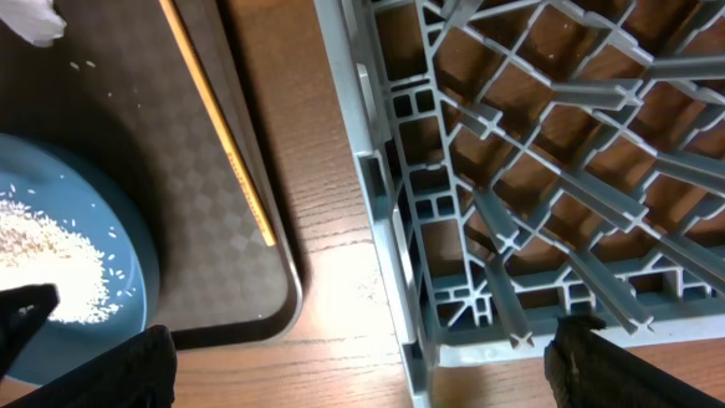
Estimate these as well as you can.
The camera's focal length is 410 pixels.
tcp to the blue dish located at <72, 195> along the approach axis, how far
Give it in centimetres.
around 21.4 cm

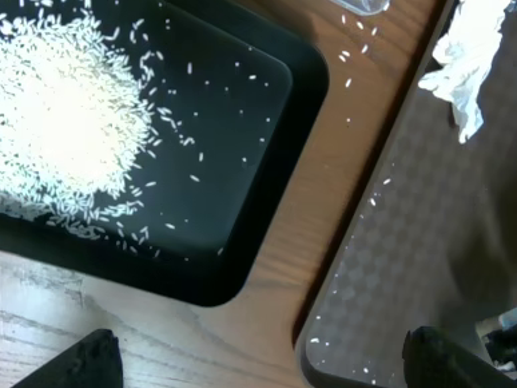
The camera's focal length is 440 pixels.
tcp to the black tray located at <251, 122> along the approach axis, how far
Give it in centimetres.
around 23.3 cm

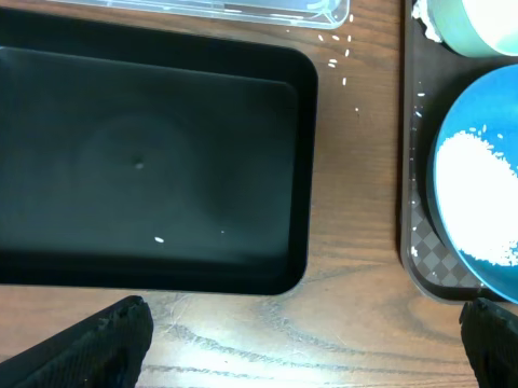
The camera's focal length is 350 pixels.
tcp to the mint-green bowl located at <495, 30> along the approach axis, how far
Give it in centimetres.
around 30.2 cm

